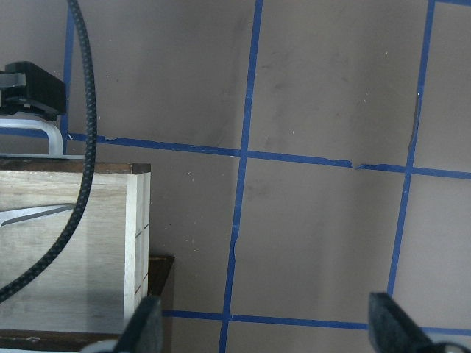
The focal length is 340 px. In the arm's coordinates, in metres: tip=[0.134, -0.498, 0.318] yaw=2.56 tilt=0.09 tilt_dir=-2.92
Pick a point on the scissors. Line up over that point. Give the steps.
Scissors: pixel (10, 216)
Where the gripper would land: (233, 210)
Error right in the picture ≈ -0.232 m
Error up in the picture ≈ 0.016 m
Picture right, in the arm's axes = (cos(yaw), sin(yaw)) = (cos(2.56), sin(2.56)) = (-0.836, 0.549)
Picture up, in the arm's axes = (-sin(yaw), cos(yaw)) = (-0.549, -0.836)
Move = error right · picture right + error up · picture up = -0.232 · (-0.836, 0.549) + 0.016 · (-0.549, -0.836) = (0.185, -0.141) m
Goal = tip + move = (0.134, -0.498) + (0.185, -0.141) = (0.319, -0.639) m
Distance to move = √(0.185² + (-0.141)²) = 0.233 m
Already lined up (within 0.02 m)? 0.233 ≥ 0.02, so no
